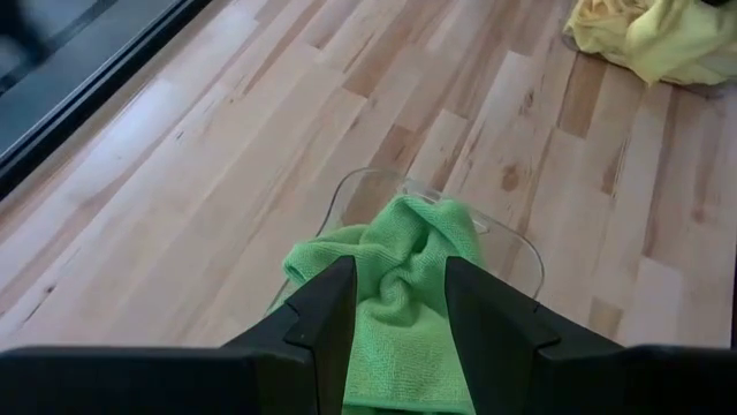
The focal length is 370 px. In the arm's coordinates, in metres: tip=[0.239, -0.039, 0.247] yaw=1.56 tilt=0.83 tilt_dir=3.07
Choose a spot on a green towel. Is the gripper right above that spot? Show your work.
Green towel: pixel (405, 375)
Where the gripper would land: (373, 347)
Offset right in the image: about 0.020 m
Offset up in the image: about -0.018 m
Image right, in the arm's axes = (cos(yaw), sin(yaw)) = (cos(1.56), sin(1.56)) = (0.011, 1.000)
Image up, in the arm's axes = (-sin(yaw), cos(yaw)) = (-1.000, 0.011)
Move = offset right * image right + offset up * image up = 0.020 * (0.011, 1.000) + (-0.018) * (-1.000, 0.011) = (0.018, 0.020) m
Target = tip + move = (0.239, -0.039) + (0.018, 0.020) = (0.257, -0.019) m
Distance to move = sqrt(0.018^2 + 0.020^2) = 0.027 m
Lined up (within 0.02 m)? 0.027 >= 0.02, so no
